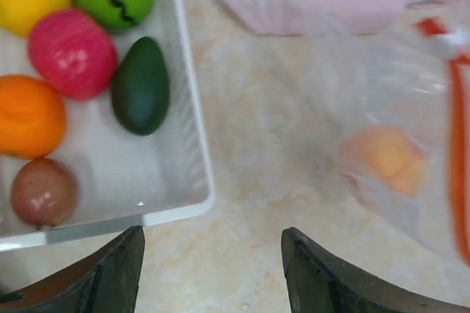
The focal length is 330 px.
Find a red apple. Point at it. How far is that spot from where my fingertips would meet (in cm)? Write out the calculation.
Where the fingertips would meet: pixel (213, 236), depth ~ 14.9 cm
Red apple: pixel (72, 51), depth ~ 29.2 cm
Ahead = object depth - fingertip depth = 29.2 - 14.9 = 14.3 cm
Right of the fingertips ~ -12.4 cm
Down from the fingertips ~ -14.4 cm
Straight-line distance = sqrt(ahead**2 + right**2 + down**2) = sqrt(14.3**2 + (-12.4)**2 + (-14.4)**2) = 23.8 cm
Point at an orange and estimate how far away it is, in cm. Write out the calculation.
Location: (18, 111)
Edge pixels: (9, 154), (28, 77)
Apparent size = sqrt((28 - 9)**2 + (154 - 77)**2) = 79 px
True size ~ 7.1 cm
Distance = focal length * true size / apparent size = 330 * 7.1 / 79 = 29.7 cm
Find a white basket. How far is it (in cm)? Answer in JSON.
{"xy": [137, 180], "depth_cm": 36.2}
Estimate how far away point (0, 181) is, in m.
0.33
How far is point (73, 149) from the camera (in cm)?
35.3
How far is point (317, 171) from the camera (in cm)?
40.3
